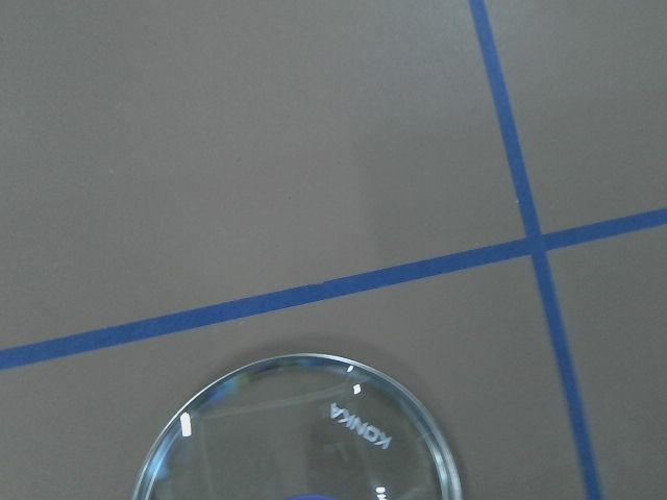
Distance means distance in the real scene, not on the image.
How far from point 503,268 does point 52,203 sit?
10.19 inches

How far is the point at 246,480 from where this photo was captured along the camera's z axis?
25.9cm

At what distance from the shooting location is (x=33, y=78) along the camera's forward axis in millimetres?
268

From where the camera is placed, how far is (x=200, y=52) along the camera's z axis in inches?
11.05

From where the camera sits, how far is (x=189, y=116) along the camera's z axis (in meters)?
0.28

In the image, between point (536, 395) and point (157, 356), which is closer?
point (157, 356)

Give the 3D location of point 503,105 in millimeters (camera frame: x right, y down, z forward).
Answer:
(106, -91, 300)

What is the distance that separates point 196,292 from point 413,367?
12.9 centimetres

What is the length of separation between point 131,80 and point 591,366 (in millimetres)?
317

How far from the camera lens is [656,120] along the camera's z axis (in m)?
0.31

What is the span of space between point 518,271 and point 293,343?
5.54 inches

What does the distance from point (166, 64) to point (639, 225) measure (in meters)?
0.30

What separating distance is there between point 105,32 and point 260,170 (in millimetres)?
118

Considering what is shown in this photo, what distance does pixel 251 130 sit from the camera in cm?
28.0

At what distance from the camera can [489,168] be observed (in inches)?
11.62

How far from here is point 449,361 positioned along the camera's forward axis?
280 mm

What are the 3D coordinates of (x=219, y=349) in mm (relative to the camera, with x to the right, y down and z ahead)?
(-63, 54, 266)

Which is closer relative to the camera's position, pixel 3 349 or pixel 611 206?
pixel 3 349

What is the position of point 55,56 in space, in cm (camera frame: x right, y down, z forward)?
(-15.6, -11.0, 27.1)

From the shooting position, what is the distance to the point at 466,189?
0.958ft
